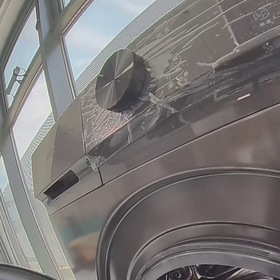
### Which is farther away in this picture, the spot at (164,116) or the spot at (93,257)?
the spot at (93,257)

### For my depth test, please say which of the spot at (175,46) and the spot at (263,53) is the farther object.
the spot at (175,46)

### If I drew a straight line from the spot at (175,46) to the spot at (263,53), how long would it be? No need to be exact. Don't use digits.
eight centimetres

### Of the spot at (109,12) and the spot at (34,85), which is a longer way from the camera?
the spot at (34,85)

